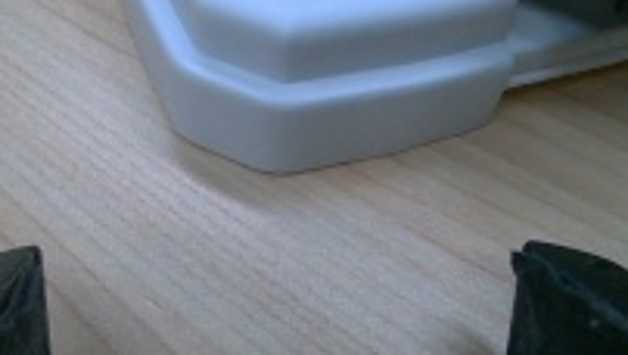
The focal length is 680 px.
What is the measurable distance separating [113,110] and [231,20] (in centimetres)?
3.5

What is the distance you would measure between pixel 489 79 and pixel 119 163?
6.8 centimetres

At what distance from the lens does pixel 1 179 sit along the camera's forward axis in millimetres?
118

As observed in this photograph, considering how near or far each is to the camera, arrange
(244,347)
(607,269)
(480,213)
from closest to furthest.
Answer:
(607,269), (244,347), (480,213)

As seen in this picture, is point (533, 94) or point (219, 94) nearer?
point (219, 94)

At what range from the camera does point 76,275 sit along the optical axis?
0.109m

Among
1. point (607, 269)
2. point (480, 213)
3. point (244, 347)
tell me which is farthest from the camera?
point (480, 213)

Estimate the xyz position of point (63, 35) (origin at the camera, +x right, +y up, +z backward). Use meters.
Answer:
(-0.053, 0.030, -0.140)

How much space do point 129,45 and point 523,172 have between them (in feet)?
0.270

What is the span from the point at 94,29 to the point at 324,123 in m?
0.058

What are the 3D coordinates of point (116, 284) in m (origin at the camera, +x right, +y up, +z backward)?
(-0.033, -0.018, -0.109)

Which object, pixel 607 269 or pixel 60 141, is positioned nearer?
pixel 607 269

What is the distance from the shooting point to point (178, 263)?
0.113 metres

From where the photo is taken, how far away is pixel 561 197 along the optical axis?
0.131 m

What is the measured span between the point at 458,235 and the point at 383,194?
1.5 cm

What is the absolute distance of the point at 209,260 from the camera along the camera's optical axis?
0.375 ft

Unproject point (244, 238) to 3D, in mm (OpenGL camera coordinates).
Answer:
(-12, -11, -118)

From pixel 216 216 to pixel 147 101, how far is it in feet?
0.098

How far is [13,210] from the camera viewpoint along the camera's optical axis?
4.53 inches

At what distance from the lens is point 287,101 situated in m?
0.112

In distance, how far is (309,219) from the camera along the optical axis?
0.121 meters

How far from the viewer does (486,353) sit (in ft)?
0.364

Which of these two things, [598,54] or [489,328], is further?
[598,54]
